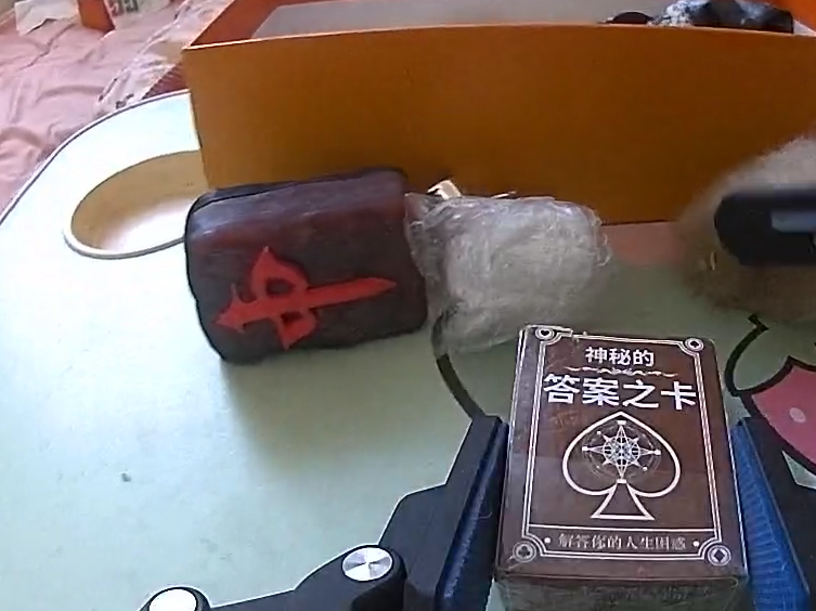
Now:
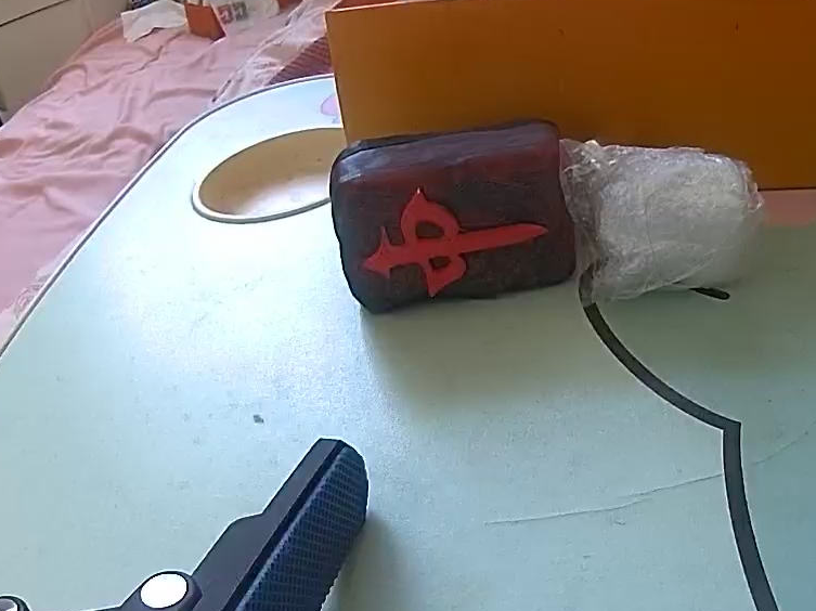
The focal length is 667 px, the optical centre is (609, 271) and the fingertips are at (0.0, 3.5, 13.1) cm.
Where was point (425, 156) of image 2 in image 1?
[273, 210]
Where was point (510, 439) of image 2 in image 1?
[362, 499]
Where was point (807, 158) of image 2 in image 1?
[670, 190]
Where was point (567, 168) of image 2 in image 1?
[412, 223]
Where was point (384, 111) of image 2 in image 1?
[241, 150]
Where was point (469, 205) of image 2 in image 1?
[316, 261]
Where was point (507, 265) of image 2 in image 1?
[358, 318]
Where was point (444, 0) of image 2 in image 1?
[299, 37]
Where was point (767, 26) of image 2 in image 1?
[627, 60]
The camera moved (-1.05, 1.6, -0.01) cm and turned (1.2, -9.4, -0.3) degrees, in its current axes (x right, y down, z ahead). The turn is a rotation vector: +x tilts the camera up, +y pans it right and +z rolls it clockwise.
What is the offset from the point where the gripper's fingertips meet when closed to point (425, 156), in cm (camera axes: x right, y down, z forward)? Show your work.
Match in image 1: (273, 210)
Lens distortion: noticeable, but triangulation still works here
With the camera's turn undone = (273, 210) rotated by (-1.2, 9.4, 0.3) degrees = (401, 226)
Disparity in y = 226 - 156 = 70 px
Pixels from centre = 226 - 271 = -45 px
Depth = (focal length × move down - pixels from centre × move ahead) / disparity = (667 × 1.6 - (-45) × (-0.01)) / 70 = (1067.2 - 0.45) / 70 = 1066.75 / 70 = 15.2 cm
Right of the camera ≈ -4.4 cm
Down from the camera ≈ -2.7 cm
From the fingertips = (right, down, depth) - fingertips = (-4.4, -2.7, 15.2) - (0.0, 3.5, 13.1) = (-4.4, -6.2, 2.1) cm
Would the fingertips close on that exact spot? no
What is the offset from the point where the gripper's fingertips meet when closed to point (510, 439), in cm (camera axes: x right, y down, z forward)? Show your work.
Match in image 1: (362, 499)
Lens distortion: too large to triangulate
Estimated depth ≈ 13.3 cm
Right of the camera ≈ -2.0 cm
Down from the camera ≈ 3.5 cm
From the fingertips = (right, down, depth) - fingertips = (-2.0, 3.5, 13.3) - (0.0, 3.5, 13.1) = (-2.0, 0.0, 0.2) cm
Would the fingertips close on that exact spot? yes
